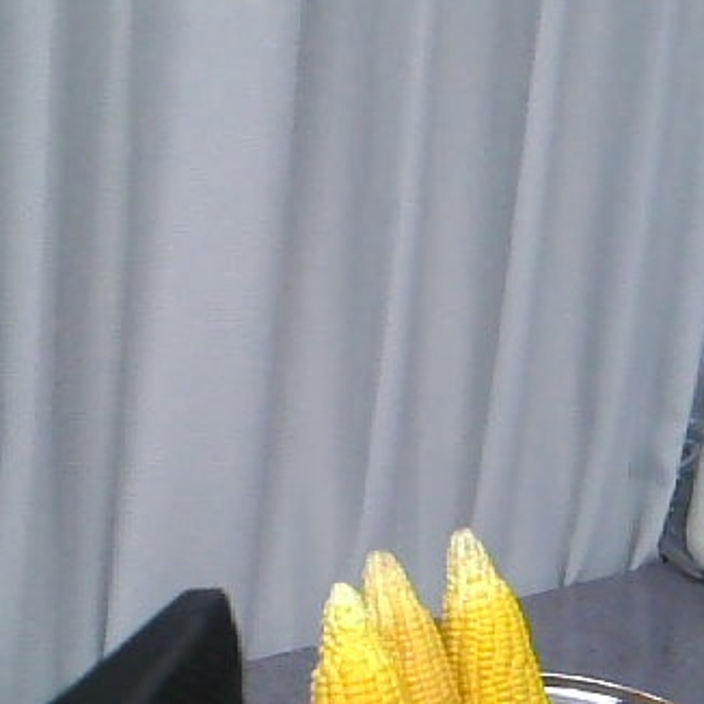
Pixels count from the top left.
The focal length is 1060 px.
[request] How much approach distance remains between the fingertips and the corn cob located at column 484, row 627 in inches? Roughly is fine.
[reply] 13
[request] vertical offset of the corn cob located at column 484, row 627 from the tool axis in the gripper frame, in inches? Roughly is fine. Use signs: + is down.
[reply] 9
